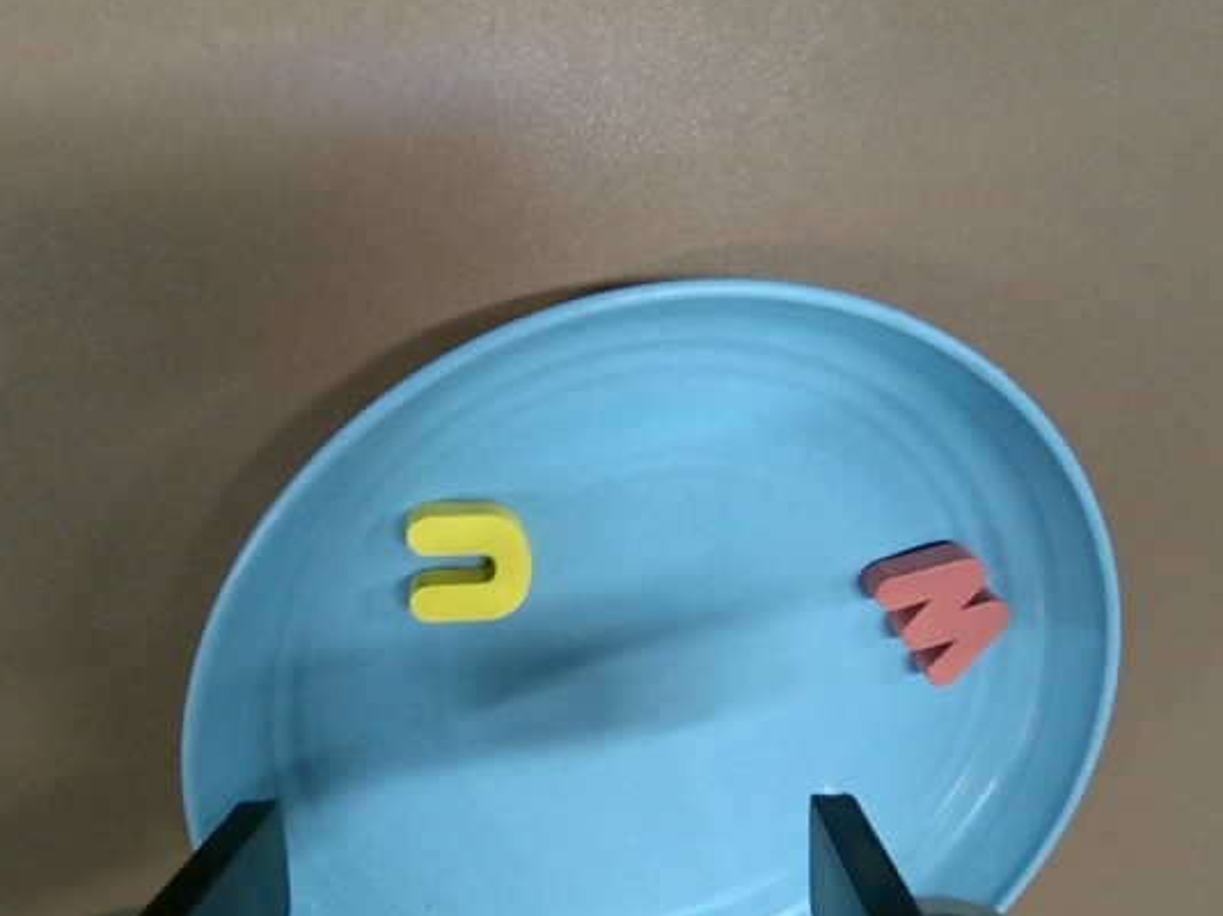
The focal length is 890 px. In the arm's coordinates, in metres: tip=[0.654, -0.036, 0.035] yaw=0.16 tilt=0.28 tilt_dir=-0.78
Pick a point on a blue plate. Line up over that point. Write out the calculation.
Blue plate: at (546, 804)
Going straight down, the gripper lands at: (531, 701)
Gap right in the image ≈ 0.003 m
Gap up in the image ≈ -0.028 m
Image right, in the arm's axes = (cos(yaw), sin(yaw)) = (cos(0.16), sin(0.16)) = (0.987, 0.159)
Image up, in the arm's axes = (-sin(yaw), cos(yaw)) = (-0.159, 0.987)
Move = gap right * image right + gap up * image up = 0.003 * (0.987, 0.159) + (-0.028) * (-0.159, 0.987) = (0.007, -0.027) m
Target = tip + move = (0.654, -0.036) + (0.007, -0.027) = (0.661, -0.063) m
Length of the move = sqrt(0.007^2 + (-0.027)^2) = 0.028 m
Already lined up (within 0.02 m)? 0.028 >= 0.02, so no
